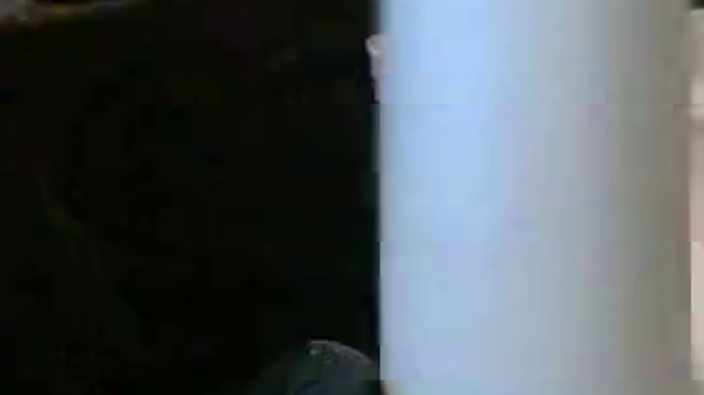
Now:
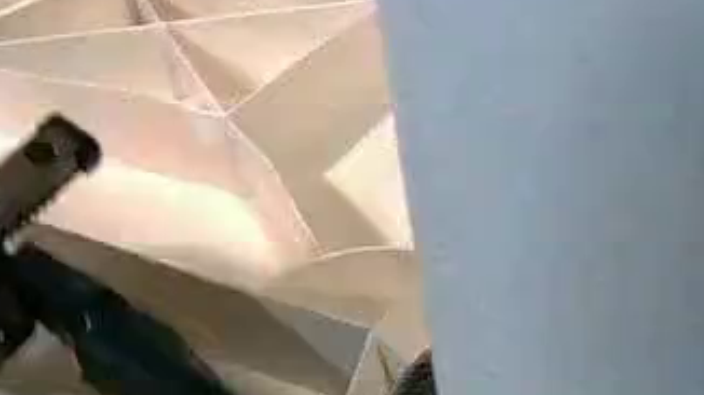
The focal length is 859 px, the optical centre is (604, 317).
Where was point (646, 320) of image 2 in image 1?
out of view
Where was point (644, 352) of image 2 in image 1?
out of view
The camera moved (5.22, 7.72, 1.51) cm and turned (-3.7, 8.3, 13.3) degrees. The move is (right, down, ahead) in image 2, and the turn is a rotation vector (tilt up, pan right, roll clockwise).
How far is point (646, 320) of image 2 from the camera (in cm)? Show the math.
In image 1: out of view, so can't triangulate
Depth by eye ≈ 5.0 cm
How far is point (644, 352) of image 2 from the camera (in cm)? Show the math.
In image 1: out of view, so can't triangulate
Depth by eye ≈ 5.1 cm
